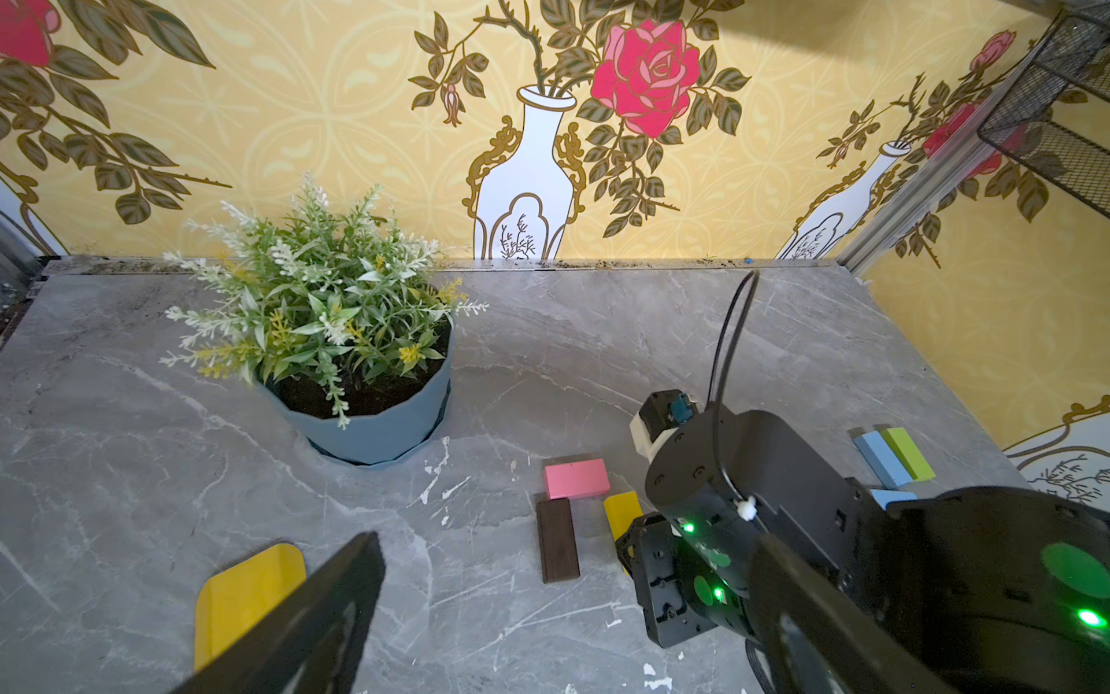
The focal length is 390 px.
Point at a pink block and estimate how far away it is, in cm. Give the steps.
Location: (576, 480)
Edges: (546, 484), (607, 475)
Span in the image = √((607 - 546)² + (484 - 475)²) = 62 px
Real span ≈ 6.0 cm
Depth = focal length · real span / span in the image = 390 · 6.0 / 62 = 37.7 cm
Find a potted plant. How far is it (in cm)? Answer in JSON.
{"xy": [329, 324], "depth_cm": 19.7}
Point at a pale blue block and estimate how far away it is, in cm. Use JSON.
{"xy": [892, 473], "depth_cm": 45.6}
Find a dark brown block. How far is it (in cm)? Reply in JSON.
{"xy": [552, 512], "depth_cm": 34.7}
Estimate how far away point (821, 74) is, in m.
0.471
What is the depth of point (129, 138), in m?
0.349
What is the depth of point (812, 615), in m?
0.072
